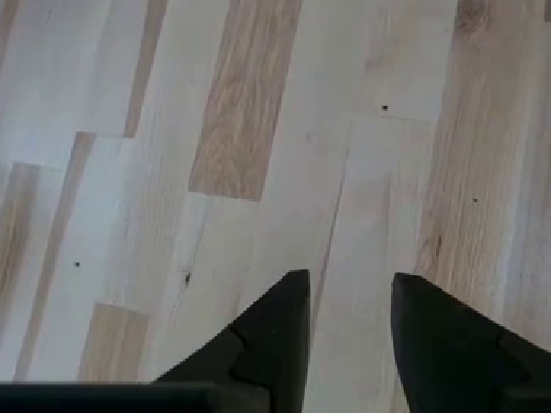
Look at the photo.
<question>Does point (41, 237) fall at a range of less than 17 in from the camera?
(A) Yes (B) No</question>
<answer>(A)</answer>
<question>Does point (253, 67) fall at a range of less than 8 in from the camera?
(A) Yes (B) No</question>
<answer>(B)</answer>
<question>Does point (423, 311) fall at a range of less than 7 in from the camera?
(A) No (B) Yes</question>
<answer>(B)</answer>
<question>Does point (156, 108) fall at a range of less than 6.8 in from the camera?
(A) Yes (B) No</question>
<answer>(B)</answer>
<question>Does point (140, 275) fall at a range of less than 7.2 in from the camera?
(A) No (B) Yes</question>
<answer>(A)</answer>
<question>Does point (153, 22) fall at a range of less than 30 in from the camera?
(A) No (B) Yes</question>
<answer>(B)</answer>
